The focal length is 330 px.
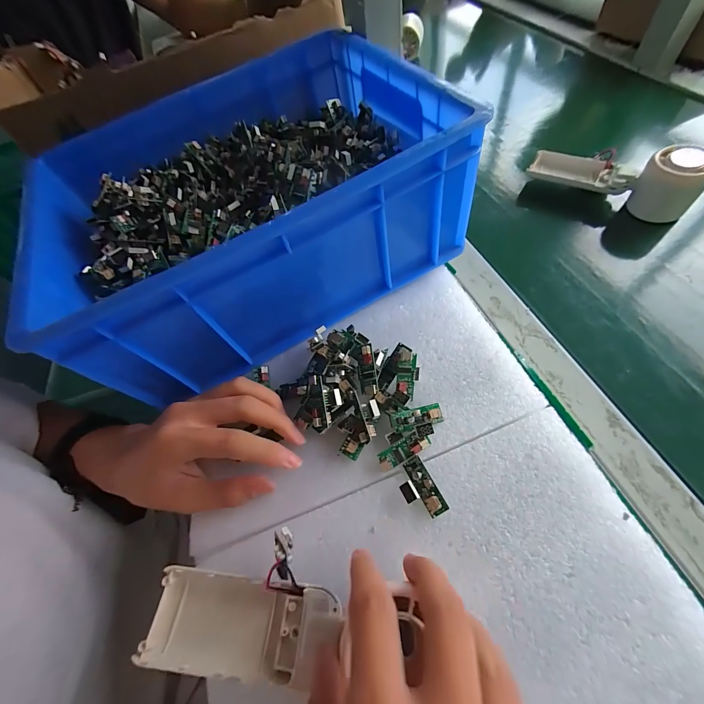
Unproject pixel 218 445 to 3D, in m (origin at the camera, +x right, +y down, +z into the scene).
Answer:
(-0.086, 0.061, 0.214)

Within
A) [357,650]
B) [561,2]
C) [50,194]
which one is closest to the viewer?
[357,650]

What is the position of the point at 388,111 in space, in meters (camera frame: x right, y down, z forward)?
(0.036, -0.238, 0.316)

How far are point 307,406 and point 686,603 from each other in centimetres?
24.9

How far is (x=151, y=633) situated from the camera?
0.181 meters

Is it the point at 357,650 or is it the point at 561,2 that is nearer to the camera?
the point at 357,650

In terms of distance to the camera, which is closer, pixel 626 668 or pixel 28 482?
pixel 626 668

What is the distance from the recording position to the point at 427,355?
27.5 centimetres

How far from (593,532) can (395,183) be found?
254 mm

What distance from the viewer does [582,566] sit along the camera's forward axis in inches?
7.65

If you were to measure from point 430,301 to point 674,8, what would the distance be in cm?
57.4

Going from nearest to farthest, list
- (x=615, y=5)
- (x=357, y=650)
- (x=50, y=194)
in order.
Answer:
(x=357, y=650), (x=50, y=194), (x=615, y=5)

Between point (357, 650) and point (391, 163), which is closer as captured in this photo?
point (357, 650)

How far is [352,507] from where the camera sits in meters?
0.228

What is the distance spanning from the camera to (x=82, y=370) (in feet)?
0.719

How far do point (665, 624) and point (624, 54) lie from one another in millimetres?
774

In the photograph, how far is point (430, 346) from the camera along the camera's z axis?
0.279 meters

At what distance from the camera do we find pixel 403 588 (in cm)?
16.1

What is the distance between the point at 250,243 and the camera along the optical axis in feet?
0.663

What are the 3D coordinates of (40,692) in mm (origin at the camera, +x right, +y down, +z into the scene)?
(-184, 201, 199)

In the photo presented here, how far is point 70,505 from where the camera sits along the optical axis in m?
0.257

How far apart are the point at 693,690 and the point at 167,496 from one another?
318 mm

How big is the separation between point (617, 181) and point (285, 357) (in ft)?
1.319
